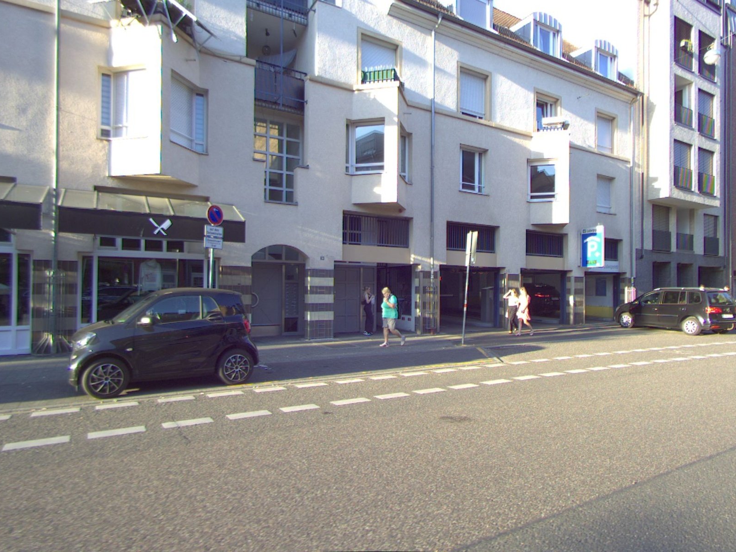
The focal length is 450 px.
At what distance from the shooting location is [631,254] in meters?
21.5

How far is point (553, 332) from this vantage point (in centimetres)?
1534

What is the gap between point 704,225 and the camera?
25207 millimetres

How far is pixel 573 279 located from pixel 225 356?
53.3 ft

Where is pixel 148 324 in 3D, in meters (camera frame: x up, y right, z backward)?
(-0.70, -3.33, -6.97)

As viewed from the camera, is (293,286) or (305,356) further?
(293,286)

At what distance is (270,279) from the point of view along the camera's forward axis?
1430 centimetres

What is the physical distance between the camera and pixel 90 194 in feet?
35.3

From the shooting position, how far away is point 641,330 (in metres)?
16.3

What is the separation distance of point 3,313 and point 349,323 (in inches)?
364

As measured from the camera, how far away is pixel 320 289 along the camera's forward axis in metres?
13.5

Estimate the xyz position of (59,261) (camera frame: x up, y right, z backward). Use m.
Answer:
(0.33, -6.95, -10.39)

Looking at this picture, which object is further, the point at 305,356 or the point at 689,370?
the point at 305,356

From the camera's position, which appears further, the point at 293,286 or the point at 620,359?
the point at 293,286

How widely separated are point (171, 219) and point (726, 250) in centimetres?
2995

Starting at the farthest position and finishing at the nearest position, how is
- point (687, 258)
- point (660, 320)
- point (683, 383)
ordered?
point (687, 258) > point (660, 320) > point (683, 383)

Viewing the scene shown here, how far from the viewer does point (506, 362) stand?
953 cm

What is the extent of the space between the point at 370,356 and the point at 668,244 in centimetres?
2062

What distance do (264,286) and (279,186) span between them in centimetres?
308

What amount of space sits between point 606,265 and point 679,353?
11327 mm

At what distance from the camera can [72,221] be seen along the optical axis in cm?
943

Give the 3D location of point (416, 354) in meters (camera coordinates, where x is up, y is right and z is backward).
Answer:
(-1.78, 1.13, -10.64)

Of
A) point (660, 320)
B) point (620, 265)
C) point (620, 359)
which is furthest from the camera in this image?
point (620, 265)
